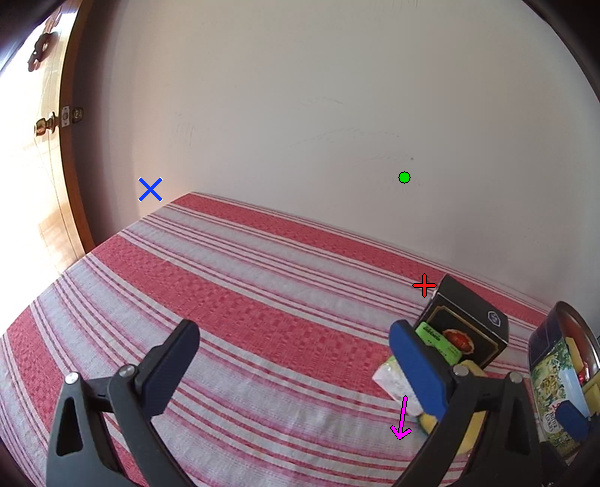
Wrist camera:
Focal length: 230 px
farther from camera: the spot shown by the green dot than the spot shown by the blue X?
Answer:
no
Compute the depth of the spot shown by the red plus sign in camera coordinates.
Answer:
266 mm
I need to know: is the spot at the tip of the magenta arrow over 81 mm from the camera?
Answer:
yes
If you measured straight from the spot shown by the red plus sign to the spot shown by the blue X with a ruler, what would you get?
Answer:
570 mm
